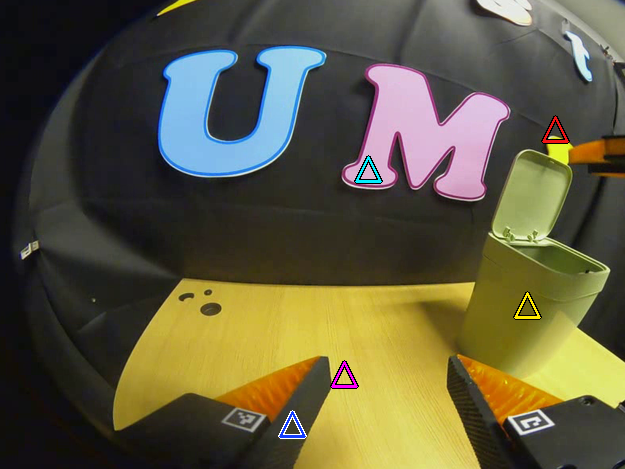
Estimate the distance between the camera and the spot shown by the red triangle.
approx. 16.0 in

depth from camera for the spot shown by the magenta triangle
approx. 15.0 in

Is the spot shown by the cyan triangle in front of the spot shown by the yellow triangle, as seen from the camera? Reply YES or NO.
NO

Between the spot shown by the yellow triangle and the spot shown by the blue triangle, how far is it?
approx. 14.4 in

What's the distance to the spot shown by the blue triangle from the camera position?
approx. 3.1 in

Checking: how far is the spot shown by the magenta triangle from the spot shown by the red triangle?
approx. 34.5 in

